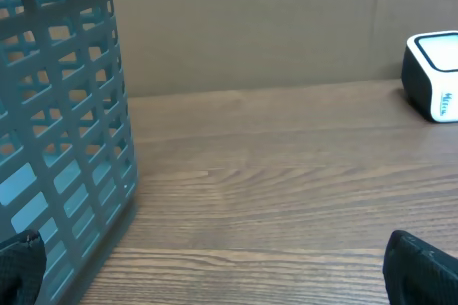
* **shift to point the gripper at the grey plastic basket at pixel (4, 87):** left by 0.108 meters / up by 0.019 meters
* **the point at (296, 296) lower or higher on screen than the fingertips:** lower
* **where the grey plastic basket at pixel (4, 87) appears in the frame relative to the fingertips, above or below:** above
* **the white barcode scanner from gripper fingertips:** 0.446 meters
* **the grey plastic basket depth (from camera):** 0.171 meters
